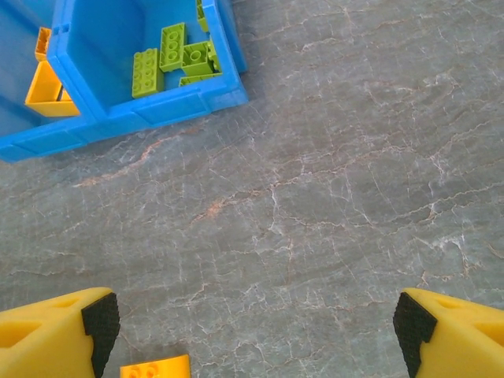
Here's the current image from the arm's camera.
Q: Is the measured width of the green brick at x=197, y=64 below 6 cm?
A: Yes.
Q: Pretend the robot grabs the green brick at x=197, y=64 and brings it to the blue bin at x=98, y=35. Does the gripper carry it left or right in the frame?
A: Left.
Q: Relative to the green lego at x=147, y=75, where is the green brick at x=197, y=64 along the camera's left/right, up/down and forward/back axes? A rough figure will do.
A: 6 cm to the right, 1 cm up, 1 cm back.
